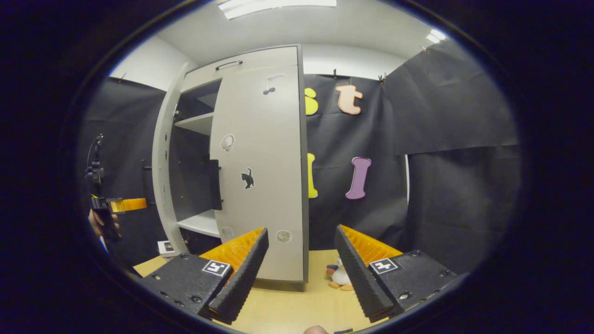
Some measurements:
Give a pixel on a small plush toy, and its distance along the optical axis in cm. -> (338, 277), 48.8 centimetres
is pixel (172, 148) nearer to camera compared to pixel (393, 175)
(yes/no) -> yes
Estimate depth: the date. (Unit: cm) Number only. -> no date in view
Let me know the depth of pixel (230, 191). (Unit: cm) Number only. -> 38.3
